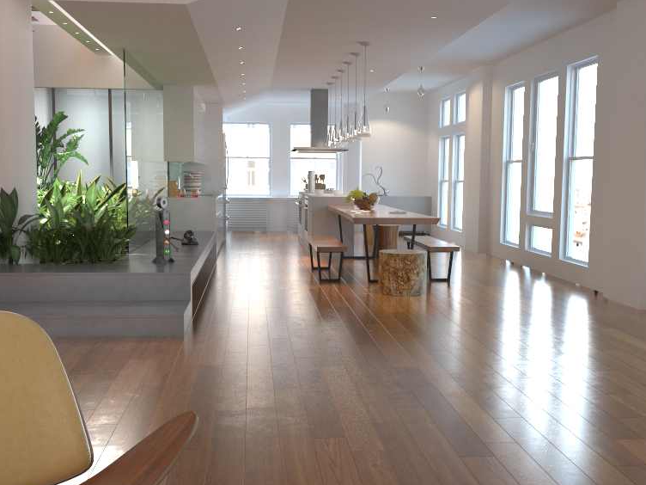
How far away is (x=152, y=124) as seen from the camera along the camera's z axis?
29.4 ft

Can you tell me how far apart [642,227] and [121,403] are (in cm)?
469

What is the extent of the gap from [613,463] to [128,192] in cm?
534

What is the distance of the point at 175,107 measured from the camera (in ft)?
32.7

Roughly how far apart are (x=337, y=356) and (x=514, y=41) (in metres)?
5.71

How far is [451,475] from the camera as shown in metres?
2.85

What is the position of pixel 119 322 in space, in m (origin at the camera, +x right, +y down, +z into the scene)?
(-1.40, 0.55, 5.27)

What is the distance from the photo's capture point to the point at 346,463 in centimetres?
297

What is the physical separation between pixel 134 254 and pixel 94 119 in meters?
4.14

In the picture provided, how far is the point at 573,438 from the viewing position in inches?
129

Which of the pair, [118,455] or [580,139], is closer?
[118,455]

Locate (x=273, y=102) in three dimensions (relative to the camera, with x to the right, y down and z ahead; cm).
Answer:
(-97, -274, 1503)

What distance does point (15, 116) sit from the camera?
627 cm

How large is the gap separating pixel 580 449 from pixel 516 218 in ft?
23.8

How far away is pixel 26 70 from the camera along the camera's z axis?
20.7ft

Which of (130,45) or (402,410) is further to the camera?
(130,45)

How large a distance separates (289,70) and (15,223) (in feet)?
16.6

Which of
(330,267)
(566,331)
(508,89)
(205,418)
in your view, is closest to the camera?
(205,418)

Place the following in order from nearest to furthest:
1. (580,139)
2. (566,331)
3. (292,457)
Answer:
(292,457) < (566,331) < (580,139)

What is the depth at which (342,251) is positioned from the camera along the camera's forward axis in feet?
25.9

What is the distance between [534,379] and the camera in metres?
4.22

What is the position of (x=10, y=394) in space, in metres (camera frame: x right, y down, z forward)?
(-0.85, 0.41, 2.06)

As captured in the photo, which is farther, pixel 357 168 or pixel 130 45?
pixel 357 168
